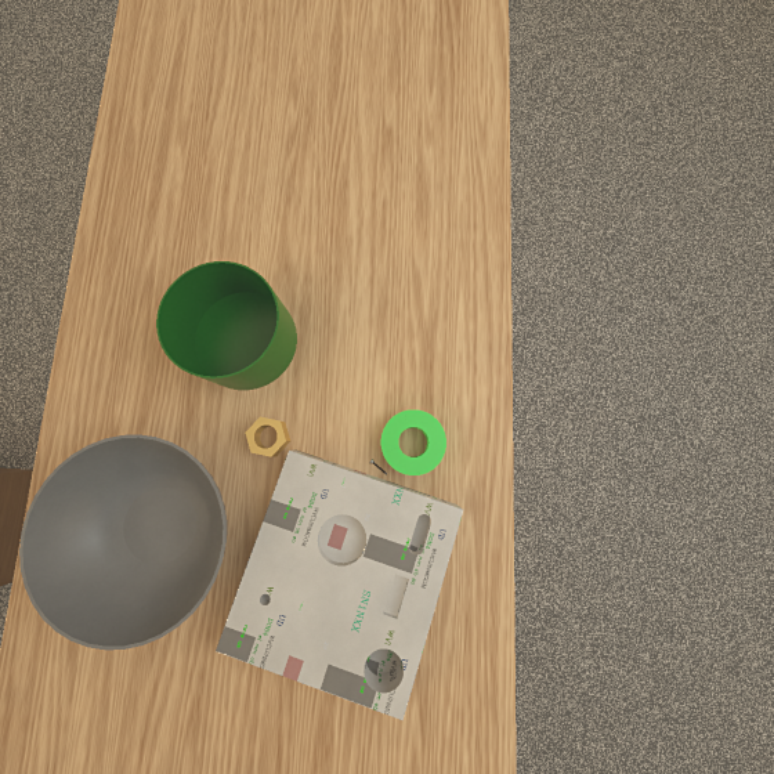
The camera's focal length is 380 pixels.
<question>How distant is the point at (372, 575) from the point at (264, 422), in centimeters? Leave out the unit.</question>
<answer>18.9</answer>
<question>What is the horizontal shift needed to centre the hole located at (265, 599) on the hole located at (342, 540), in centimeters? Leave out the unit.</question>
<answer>9.0</answer>
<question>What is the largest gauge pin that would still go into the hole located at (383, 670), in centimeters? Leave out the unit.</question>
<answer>3.7</answer>
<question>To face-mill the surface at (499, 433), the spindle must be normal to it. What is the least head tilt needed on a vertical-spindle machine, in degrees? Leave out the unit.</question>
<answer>0</answer>
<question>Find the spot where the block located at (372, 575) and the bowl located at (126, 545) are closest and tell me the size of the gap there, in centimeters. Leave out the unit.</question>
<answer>2.4</answer>
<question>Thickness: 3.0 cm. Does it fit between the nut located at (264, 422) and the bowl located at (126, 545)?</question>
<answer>Yes.</answer>
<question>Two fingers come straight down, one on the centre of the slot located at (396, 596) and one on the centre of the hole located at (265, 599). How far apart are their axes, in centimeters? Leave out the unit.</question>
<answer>12.5</answer>
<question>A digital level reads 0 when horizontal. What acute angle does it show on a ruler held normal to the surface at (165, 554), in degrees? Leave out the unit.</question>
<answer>90</answer>
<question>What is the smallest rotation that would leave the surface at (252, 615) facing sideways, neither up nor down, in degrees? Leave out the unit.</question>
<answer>90</answer>
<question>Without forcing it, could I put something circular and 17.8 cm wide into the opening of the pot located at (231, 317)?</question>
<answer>No.</answer>
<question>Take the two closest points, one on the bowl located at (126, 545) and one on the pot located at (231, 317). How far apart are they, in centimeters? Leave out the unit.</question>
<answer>6.6</answer>
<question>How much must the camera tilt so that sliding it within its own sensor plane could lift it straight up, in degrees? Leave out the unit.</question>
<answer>81</answer>
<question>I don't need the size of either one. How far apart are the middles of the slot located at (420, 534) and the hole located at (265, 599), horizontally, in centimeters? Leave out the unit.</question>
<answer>16.0</answer>
